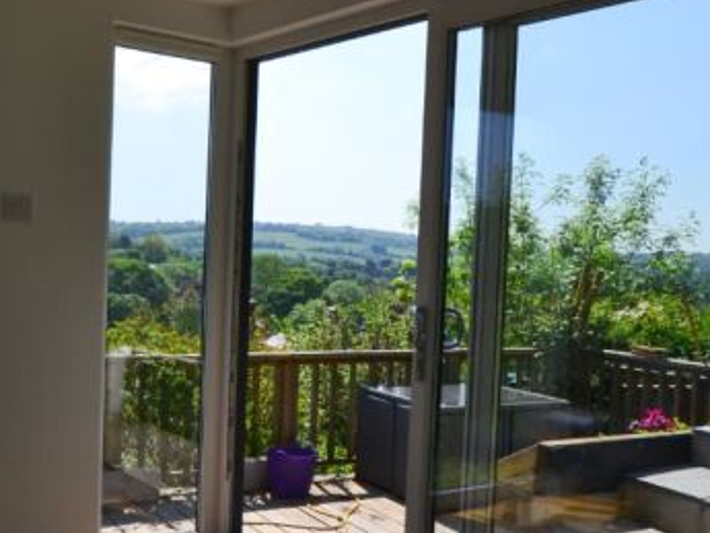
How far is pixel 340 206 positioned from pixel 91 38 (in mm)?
1146

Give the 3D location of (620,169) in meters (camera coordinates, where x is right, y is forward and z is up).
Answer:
(0.71, 2.55, 0.26)

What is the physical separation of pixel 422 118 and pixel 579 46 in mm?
669

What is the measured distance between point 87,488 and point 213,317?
87 centimetres

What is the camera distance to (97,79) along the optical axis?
375 centimetres

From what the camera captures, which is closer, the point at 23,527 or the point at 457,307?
the point at 457,307

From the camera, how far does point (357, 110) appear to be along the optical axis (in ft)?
12.1

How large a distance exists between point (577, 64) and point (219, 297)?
2.06m

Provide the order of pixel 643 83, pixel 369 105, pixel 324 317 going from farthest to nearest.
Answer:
pixel 324 317 > pixel 369 105 > pixel 643 83

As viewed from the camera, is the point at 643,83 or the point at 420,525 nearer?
the point at 643,83

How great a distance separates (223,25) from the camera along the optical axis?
404cm

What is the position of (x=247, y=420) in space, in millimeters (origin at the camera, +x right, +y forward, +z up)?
(-513, 4654, -747)

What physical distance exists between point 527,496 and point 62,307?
6.33ft

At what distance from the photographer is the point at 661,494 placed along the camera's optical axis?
7.98 feet

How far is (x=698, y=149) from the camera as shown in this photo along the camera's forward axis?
235cm

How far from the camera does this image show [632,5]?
252 cm

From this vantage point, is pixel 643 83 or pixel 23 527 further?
pixel 23 527

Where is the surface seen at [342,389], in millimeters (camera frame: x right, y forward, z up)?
(-62, 5103, -657)

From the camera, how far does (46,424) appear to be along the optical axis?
3690mm

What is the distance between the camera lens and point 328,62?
3772mm

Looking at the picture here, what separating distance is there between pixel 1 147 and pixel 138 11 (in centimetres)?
77

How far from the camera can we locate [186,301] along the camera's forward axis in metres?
4.14

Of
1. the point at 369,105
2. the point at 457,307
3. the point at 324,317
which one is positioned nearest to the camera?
the point at 457,307
